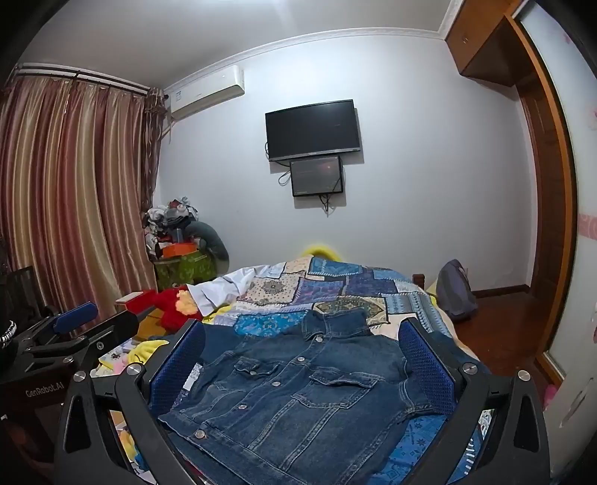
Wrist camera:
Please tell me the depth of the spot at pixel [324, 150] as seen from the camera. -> 1.64 meters
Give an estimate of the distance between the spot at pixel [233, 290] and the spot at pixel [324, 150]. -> 1.23 meters
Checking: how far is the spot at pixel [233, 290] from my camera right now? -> 1.05 meters
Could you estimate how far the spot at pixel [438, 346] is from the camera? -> 0.08 meters
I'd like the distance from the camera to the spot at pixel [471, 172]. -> 1.42 meters
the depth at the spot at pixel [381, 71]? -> 1.40 meters
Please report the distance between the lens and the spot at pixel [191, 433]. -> 0.25 meters
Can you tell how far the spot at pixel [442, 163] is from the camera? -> 1.48 meters
